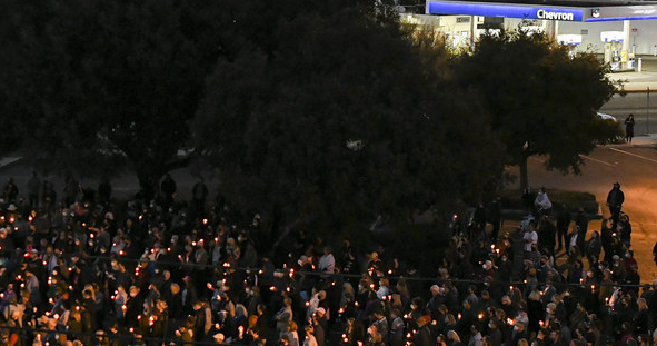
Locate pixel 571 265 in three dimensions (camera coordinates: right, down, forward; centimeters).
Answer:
(404, 153, 2176)

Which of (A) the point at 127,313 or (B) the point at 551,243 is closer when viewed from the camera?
(A) the point at 127,313

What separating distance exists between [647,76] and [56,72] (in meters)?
39.4

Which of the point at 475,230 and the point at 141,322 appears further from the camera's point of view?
the point at 475,230

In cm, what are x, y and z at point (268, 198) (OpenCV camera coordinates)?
(-108, 46, 2307)

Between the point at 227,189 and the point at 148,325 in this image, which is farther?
the point at 227,189

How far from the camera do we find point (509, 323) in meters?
17.8

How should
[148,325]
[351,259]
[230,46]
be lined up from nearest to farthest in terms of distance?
1. [148,325]
2. [351,259]
3. [230,46]

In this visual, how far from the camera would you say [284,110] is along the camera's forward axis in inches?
904

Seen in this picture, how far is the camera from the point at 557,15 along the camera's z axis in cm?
5768

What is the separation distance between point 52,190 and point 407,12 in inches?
1654

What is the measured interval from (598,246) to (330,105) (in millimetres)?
5693

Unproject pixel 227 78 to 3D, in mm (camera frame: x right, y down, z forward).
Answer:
(-1920, -1795, 24249)

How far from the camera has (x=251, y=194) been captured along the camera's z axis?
75.7 ft

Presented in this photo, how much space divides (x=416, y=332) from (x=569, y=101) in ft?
51.8

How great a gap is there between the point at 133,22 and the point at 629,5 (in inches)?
1521

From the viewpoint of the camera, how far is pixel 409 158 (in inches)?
906

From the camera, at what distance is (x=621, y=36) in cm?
6306

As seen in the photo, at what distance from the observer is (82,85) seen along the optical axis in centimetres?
2694

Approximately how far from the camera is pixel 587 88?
31.7m

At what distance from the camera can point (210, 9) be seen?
27455 mm

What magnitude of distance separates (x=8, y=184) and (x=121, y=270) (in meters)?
7.16

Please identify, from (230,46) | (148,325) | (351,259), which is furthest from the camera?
(230,46)
